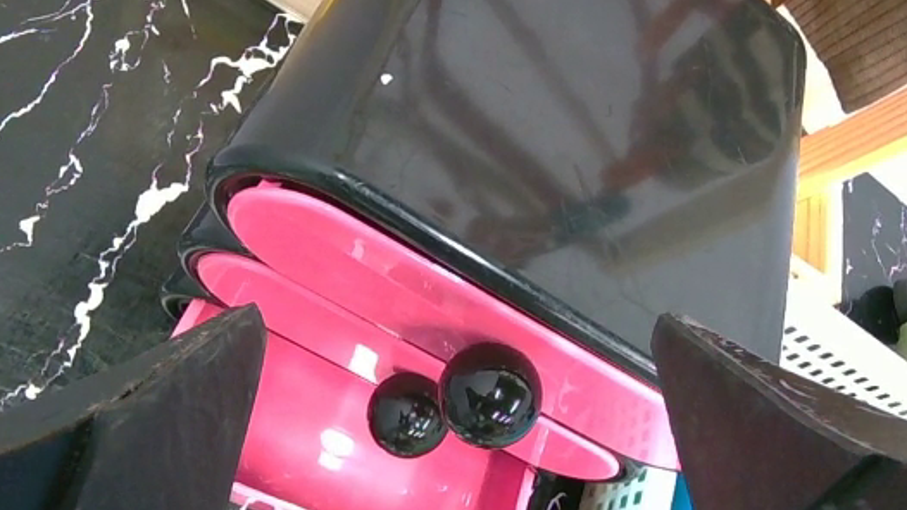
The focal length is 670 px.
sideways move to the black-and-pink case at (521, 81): Right: 1.6 centimeters.
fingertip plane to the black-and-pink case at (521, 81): 8.3 centimeters.
